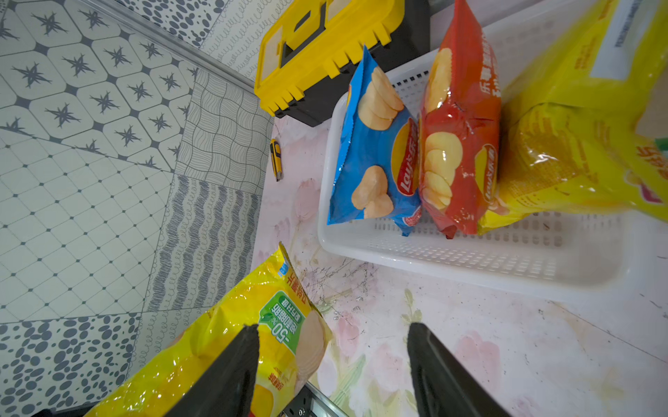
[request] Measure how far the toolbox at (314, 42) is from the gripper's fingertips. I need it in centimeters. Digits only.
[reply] 41.3
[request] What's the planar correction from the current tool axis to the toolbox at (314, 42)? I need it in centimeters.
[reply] left: 3.1 and up: 13.8
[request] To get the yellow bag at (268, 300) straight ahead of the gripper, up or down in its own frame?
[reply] down
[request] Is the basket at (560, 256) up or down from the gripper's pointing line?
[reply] down
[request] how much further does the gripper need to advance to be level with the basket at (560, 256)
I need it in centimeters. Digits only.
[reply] 14.8
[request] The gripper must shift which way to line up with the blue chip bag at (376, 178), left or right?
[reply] right
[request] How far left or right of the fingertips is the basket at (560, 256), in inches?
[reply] right: 10.0
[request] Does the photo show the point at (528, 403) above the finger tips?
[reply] no
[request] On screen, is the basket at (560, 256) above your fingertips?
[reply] yes
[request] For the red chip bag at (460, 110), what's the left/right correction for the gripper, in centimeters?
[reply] right: 9.7
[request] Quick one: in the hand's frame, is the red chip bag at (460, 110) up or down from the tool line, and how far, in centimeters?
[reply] up: 6.8
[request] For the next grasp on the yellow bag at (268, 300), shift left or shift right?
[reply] left
